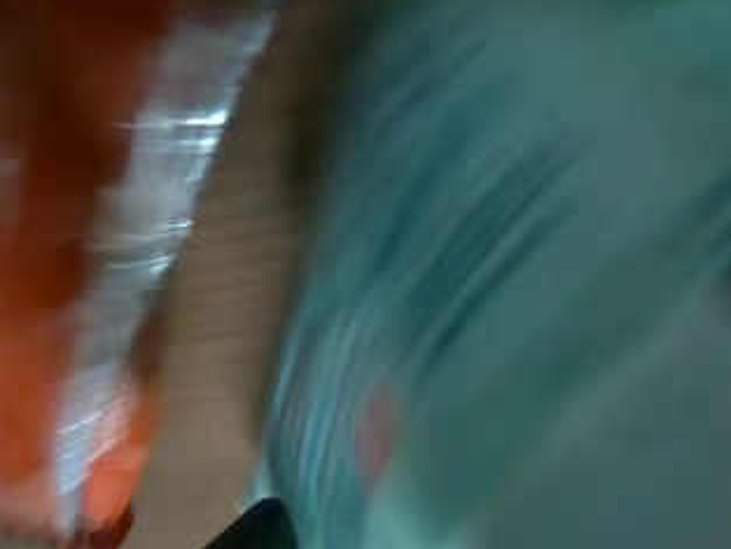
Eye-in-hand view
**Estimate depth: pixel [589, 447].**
roughly 0.072 metres

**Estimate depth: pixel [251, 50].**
roughly 0.082 metres

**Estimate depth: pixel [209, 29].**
roughly 0.077 metres

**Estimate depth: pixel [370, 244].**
roughly 0.084 metres

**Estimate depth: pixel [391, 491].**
roughly 0.089 metres

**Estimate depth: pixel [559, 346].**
roughly 0.070 metres

